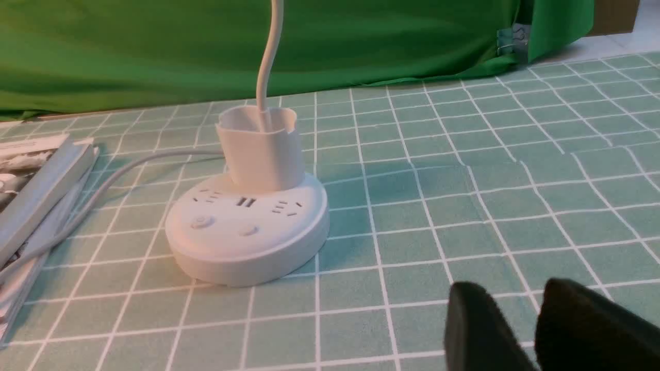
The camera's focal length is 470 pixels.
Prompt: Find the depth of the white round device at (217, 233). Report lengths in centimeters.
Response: 35.5cm.

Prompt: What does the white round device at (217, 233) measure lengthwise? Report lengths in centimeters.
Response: 12.7cm.

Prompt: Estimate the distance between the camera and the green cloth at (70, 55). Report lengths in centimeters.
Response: 61.5cm.

